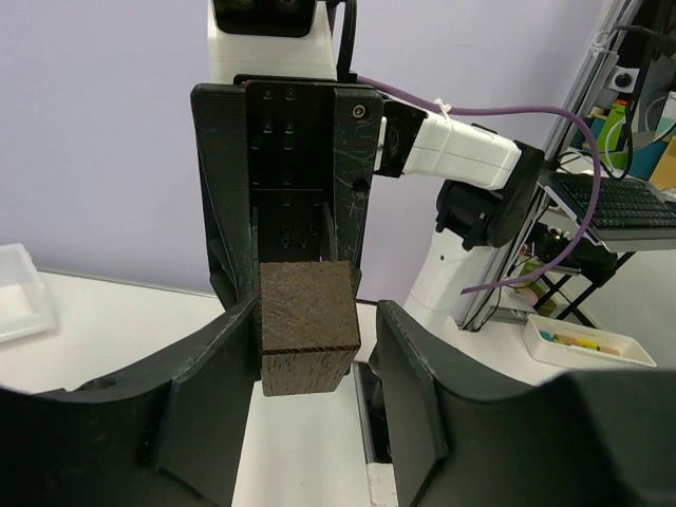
I'm curious, is the dark brown notched wood block at 311,342 wider than 1.4 centimeters? Yes
If the dark brown notched wood block at 311,342 stays put, which way does the keyboard at 630,213 go to reach it, right or left? left
Tell me whether the dark brown notched wood block at 311,342 needs to go down or up in the image to reach the keyboard at 630,213. up
If the keyboard at 630,213 stays put, does the dark brown notched wood block at 311,342 need a nudge closer to the camera or farther from the camera to meet it? farther
